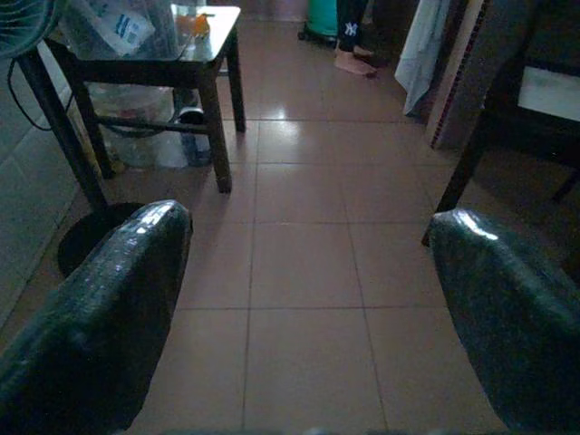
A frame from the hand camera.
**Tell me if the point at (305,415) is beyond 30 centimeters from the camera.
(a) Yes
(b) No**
a

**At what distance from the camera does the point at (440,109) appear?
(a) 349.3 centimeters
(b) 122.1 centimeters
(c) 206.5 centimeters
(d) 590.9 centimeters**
b

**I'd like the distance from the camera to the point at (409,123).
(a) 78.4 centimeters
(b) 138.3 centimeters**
b

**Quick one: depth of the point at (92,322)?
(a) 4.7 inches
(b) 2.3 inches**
b

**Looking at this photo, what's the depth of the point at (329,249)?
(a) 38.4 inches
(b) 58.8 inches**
a

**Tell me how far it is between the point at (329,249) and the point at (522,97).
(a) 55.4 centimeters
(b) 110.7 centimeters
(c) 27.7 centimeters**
a

